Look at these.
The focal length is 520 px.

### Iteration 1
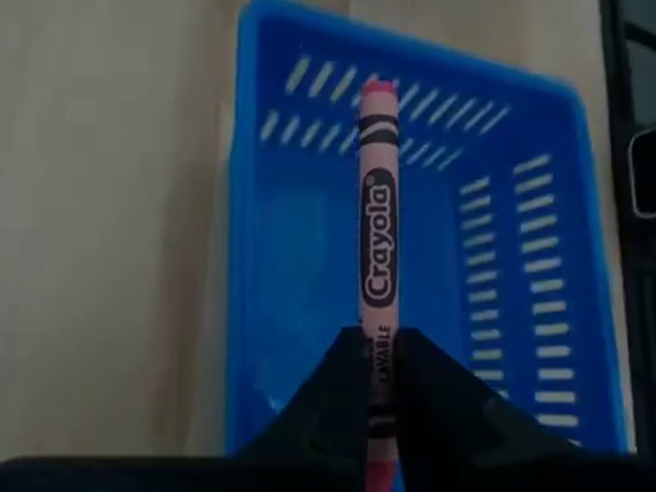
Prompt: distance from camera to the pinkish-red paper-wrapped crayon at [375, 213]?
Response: Roughly 10.3cm

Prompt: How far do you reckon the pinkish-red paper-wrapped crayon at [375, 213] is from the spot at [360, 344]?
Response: Roughly 2.6cm


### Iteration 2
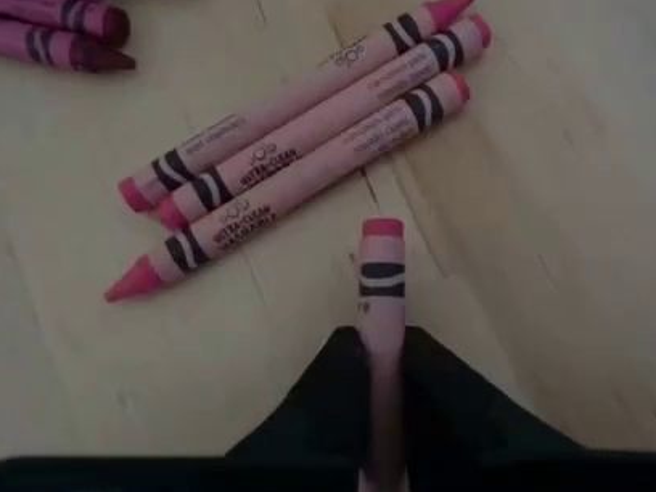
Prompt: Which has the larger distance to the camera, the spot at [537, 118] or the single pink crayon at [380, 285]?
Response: The spot at [537, 118]

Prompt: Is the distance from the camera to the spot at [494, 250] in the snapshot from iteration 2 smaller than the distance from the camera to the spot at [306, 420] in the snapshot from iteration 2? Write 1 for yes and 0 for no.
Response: 0


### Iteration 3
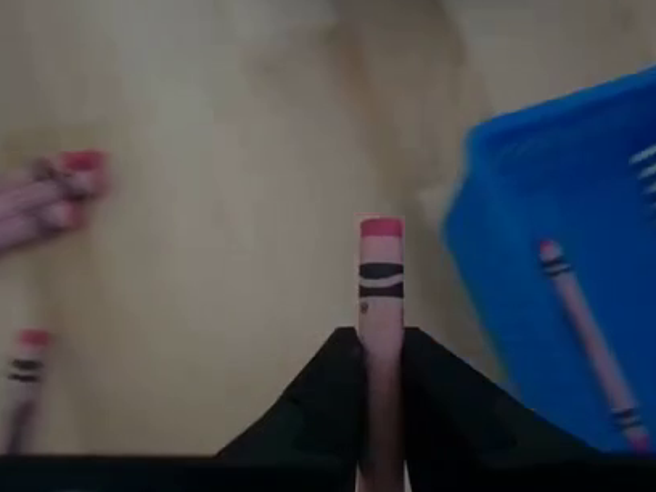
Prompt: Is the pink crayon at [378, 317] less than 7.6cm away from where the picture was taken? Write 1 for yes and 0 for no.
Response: 0

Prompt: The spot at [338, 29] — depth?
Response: Roughly 21.7cm

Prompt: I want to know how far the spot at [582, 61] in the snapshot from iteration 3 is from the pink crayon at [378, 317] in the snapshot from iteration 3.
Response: Roughly 19.9cm

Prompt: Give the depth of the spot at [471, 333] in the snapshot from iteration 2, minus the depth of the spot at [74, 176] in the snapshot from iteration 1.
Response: -4.1cm

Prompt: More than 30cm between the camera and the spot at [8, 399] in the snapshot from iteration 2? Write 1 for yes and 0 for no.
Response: 0

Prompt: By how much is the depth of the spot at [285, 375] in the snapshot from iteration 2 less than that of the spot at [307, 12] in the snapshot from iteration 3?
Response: 10.4cm

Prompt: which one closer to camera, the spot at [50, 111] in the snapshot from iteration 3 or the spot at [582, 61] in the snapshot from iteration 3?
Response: The spot at [50, 111] in the snapshot from iteration 3

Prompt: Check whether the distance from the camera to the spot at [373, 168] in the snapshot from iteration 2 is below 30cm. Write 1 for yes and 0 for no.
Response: 1

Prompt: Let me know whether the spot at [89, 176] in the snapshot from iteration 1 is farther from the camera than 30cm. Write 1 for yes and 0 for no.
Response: 0

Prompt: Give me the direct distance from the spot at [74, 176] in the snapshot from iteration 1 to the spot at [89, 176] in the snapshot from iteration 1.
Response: Roughly 0.4cm

